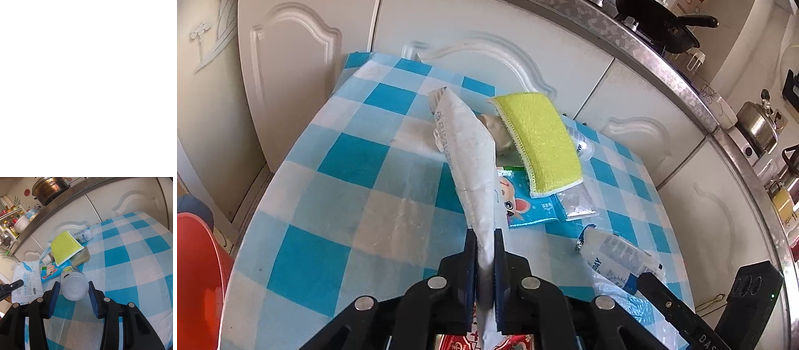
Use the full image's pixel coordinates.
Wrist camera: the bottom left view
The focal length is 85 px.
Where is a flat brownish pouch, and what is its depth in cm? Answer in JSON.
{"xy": [83, 256], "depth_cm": 22.1}
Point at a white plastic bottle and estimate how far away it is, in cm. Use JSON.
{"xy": [73, 281], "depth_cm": 10.2}
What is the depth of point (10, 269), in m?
0.699
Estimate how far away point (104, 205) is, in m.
0.291
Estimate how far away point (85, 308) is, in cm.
13.0
